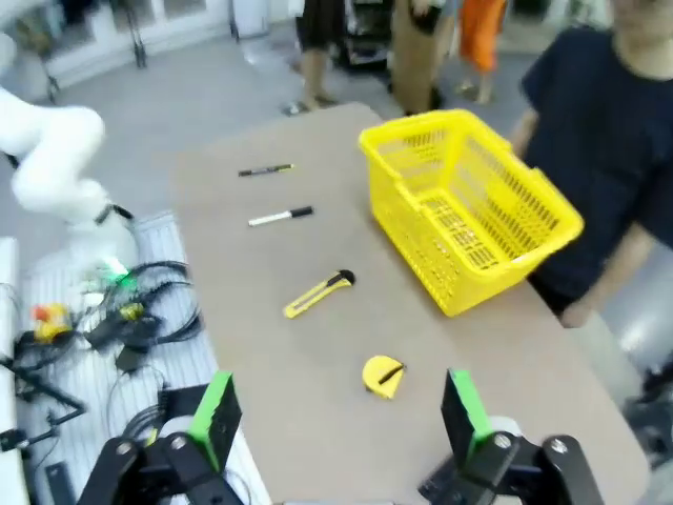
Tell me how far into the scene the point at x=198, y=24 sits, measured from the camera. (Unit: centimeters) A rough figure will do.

~335 centimetres

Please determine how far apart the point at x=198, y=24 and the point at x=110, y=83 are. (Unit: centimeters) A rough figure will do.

~113 centimetres

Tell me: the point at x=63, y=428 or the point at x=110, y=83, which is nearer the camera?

the point at x=63, y=428

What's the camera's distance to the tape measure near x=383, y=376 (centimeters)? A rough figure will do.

~56 centimetres

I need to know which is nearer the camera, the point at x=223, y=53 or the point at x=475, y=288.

the point at x=475, y=288

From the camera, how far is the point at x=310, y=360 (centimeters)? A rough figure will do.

~60 centimetres

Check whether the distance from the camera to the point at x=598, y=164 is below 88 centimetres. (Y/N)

Y

